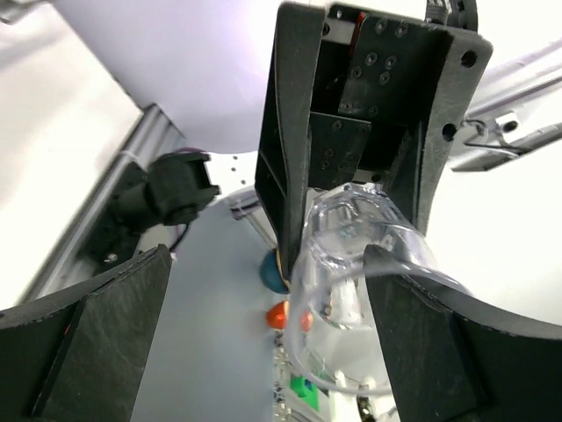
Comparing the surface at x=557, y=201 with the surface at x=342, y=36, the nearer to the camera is the surface at x=342, y=36.
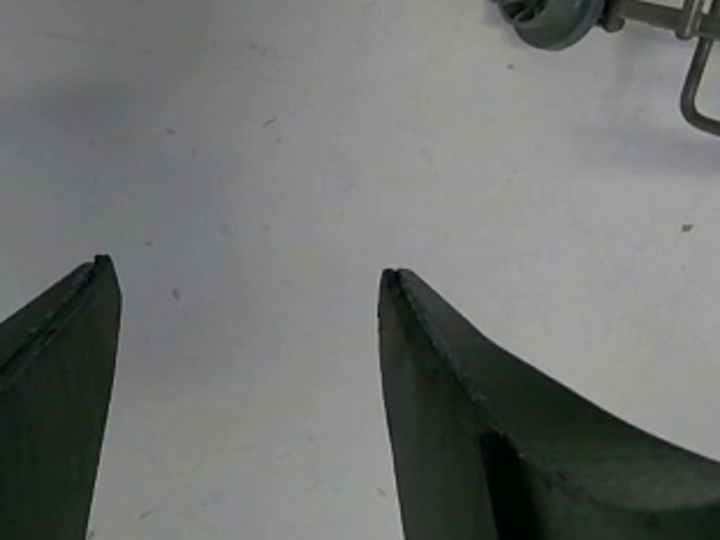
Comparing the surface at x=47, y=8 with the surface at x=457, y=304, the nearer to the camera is the surface at x=47, y=8.
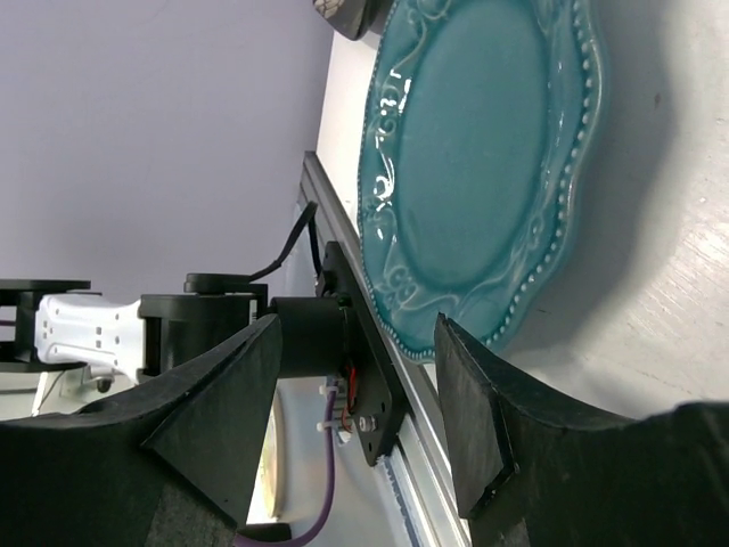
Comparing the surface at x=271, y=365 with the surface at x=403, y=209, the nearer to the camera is the surface at x=271, y=365.
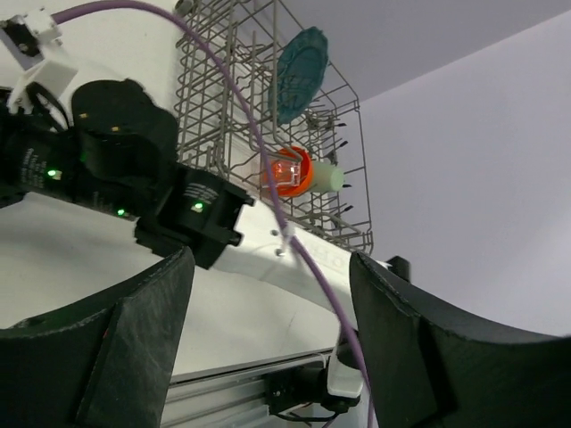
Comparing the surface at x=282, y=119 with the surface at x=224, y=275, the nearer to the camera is the surface at x=224, y=275.
